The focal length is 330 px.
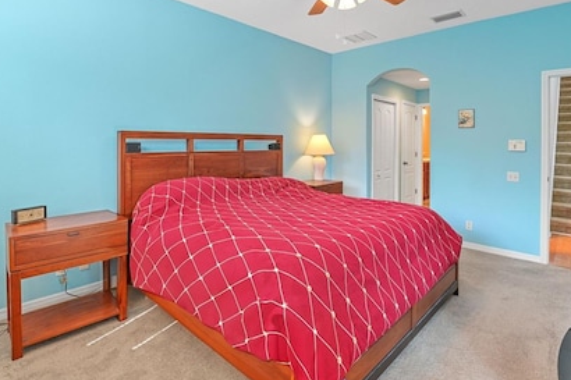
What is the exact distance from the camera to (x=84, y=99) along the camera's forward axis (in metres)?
2.68

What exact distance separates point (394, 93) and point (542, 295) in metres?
3.80

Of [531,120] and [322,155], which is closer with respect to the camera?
[531,120]

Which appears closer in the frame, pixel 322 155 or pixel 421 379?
pixel 421 379

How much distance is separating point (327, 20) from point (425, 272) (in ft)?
9.69

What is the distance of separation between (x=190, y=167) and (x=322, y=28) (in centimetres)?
240

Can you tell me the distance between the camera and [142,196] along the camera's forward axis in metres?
2.78

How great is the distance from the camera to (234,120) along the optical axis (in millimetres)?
3820

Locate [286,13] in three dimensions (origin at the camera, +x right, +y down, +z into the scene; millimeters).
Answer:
(2, -1979, 3491)

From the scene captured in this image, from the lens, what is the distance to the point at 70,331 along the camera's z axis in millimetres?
2337

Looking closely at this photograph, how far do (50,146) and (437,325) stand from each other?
3204mm

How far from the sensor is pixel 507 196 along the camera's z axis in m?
3.88

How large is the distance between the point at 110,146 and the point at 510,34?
4.35m

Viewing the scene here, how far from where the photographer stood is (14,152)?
240 cm

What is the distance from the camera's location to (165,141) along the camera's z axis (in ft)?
10.6

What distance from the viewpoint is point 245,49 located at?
12.6ft

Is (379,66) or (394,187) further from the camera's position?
(394,187)

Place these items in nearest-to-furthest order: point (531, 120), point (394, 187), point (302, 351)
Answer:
point (302, 351) → point (531, 120) → point (394, 187)

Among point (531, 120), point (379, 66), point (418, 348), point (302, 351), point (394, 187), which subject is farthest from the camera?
point (394, 187)

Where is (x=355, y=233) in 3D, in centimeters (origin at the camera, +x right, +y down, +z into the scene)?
(41, 23, 199)

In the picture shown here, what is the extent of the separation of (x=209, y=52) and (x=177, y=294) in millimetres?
2570

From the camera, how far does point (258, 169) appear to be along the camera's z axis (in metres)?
4.04

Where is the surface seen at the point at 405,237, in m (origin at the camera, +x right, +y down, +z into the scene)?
(0.77, 0.28, 2.22)
